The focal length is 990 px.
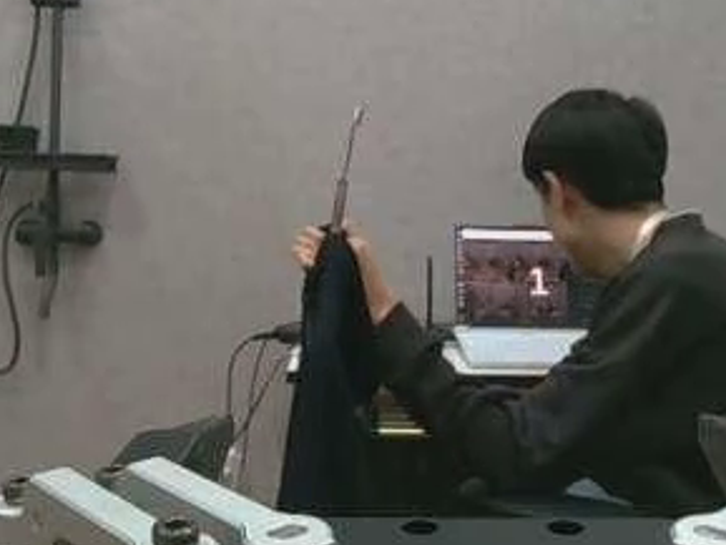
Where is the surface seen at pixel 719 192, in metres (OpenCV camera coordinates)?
(0.861, -0.194, 2.318)

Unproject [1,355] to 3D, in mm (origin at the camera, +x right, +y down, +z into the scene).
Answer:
(-839, 190, 2351)

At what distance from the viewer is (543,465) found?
1.16 meters

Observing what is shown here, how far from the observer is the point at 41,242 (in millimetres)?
2216

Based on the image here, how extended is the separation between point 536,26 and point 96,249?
1156 millimetres

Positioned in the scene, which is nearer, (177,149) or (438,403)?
(438,403)

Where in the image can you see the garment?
[327, 385]

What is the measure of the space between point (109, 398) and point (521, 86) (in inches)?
47.85

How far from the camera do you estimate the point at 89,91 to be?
2.29 metres

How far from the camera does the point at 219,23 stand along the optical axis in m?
2.27

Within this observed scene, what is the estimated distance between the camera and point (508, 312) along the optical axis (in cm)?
210.5

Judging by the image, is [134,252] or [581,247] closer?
[581,247]

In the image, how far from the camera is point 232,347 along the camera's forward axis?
235.3 cm

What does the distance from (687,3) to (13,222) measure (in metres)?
1.65

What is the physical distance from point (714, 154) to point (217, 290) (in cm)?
122.9

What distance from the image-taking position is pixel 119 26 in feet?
7.46

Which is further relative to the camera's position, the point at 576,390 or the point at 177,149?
the point at 177,149

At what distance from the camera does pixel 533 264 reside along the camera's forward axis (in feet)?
7.01
